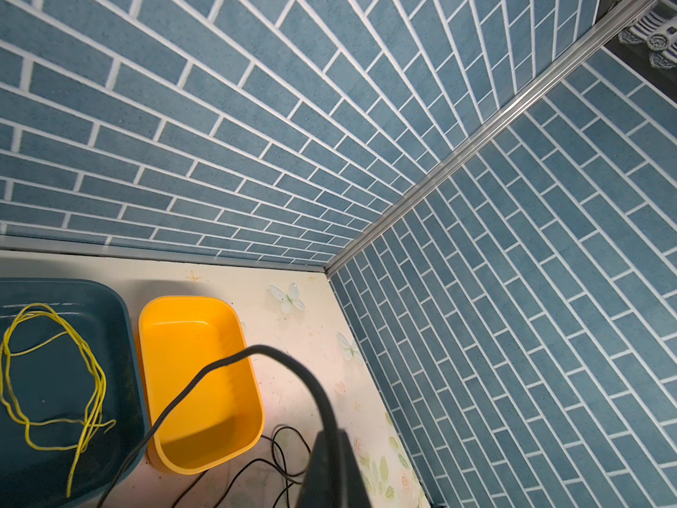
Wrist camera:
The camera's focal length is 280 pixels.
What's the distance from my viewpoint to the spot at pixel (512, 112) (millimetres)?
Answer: 725 millimetres.
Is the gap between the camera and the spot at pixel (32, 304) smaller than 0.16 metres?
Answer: No.
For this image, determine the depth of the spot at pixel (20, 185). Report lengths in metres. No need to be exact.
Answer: 0.37 metres.
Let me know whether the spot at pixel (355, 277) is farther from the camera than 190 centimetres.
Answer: No.
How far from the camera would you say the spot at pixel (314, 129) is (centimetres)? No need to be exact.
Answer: 52 centimetres.
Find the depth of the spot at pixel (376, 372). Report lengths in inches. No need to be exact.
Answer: 35 inches.
